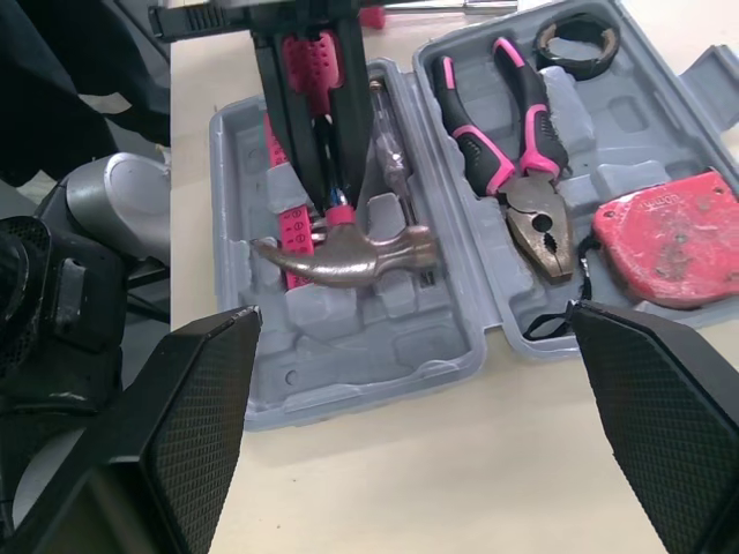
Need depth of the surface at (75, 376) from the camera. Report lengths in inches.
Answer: Its depth is about 11.8 in.
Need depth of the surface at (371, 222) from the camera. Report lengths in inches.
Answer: Its depth is about 8.9 in.
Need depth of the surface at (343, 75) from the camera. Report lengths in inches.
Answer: Its depth is about 6.7 in.
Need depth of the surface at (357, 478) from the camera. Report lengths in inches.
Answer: Its depth is about 8.0 in.
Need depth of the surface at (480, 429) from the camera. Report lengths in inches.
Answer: Its depth is about 7.9 in.
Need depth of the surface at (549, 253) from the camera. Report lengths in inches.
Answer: Its depth is about 7.8 in.
